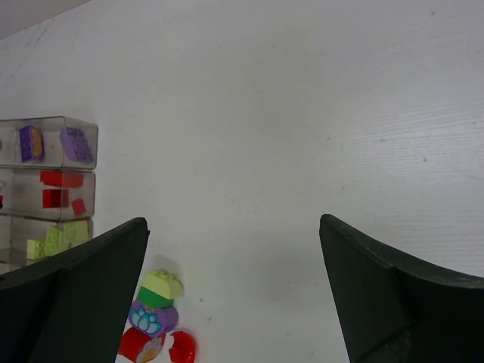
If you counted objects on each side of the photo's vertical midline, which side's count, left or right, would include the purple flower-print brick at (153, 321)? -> left
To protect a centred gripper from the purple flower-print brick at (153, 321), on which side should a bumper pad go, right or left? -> left
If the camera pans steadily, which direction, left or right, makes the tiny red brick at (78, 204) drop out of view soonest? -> right
